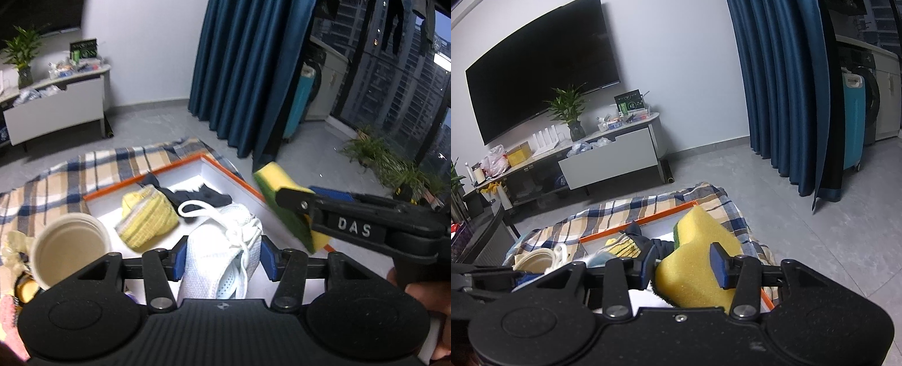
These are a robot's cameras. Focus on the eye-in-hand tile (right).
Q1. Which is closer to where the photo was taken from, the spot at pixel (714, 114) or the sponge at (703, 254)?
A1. sponge at (703, 254)

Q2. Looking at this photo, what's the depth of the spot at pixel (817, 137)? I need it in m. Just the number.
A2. 0.780

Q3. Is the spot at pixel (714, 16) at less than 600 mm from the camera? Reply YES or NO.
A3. NO.

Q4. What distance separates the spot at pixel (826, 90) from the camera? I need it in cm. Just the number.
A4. 62.3

